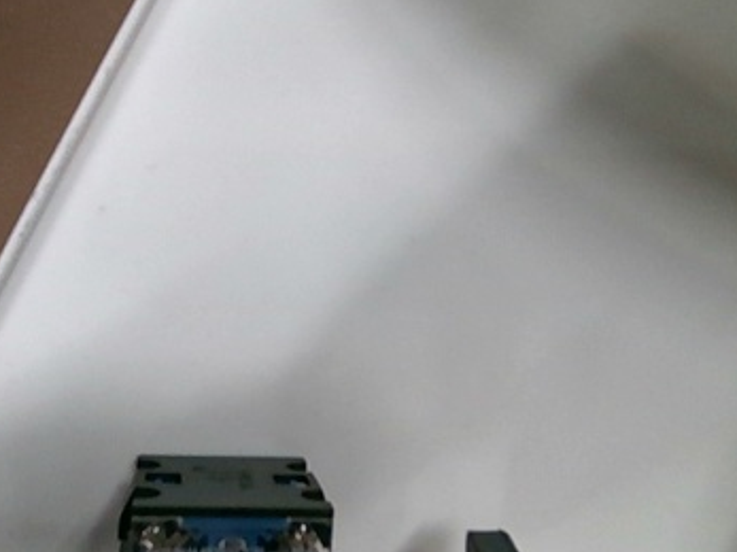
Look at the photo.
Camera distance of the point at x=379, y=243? 15.9cm.
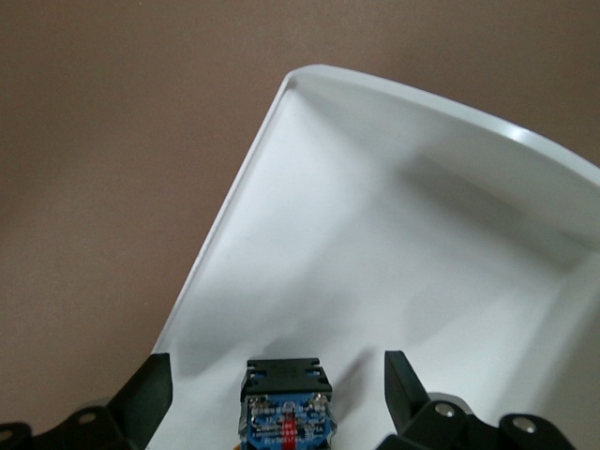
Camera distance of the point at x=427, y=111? 11.5cm.
